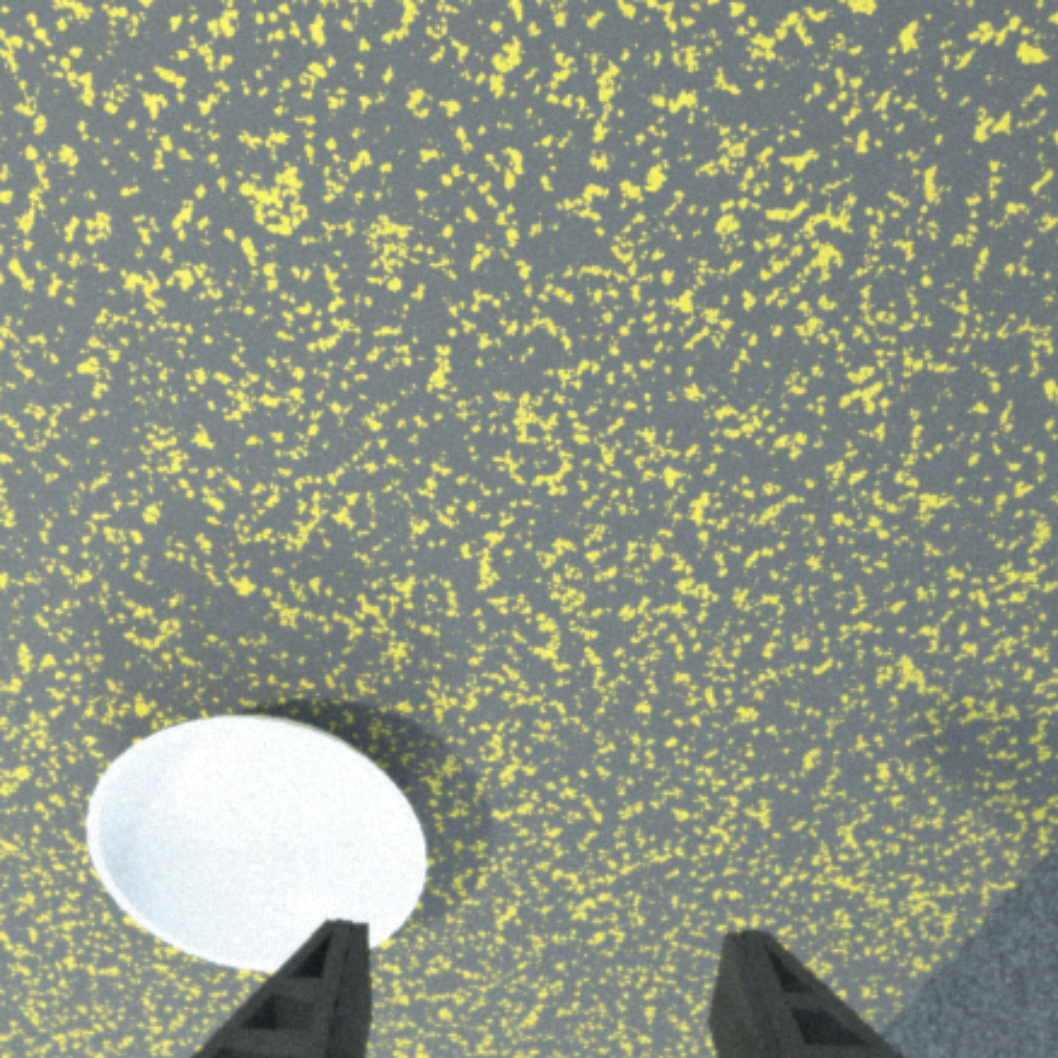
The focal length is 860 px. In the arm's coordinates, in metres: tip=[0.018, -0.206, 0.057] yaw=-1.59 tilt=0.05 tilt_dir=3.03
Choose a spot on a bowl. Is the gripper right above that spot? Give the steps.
Bowl: at (254, 839)
Going straight down, the gripper lands at: (521, 544)
Error right in the picture ≈ -0.085 m
Error up in the picture ≈ -0.111 m
Picture right, in the arm's axes = (cos(yaw), sin(yaw)) = (cos(-1.59), sin(-1.59)) = (-0.019, -1.000)
Picture up, in the arm's axes = (-sin(yaw), cos(yaw)) = (1.000, -0.019)
Move = error right * picture right + error up * picture up = -0.085 * (-0.019, -1.000) + (-0.111) * (1.000, -0.019) = (-0.109, 0.087) m
Goal = tip + move = (0.018, -0.206) + (-0.109, 0.087) = (-0.091, -0.119) m
Length of the move = sqrt((-0.109)^2 + 0.087^2) = 0.139 m
Lined up (within 0.02 m)? 0.139 >= 0.02, so no
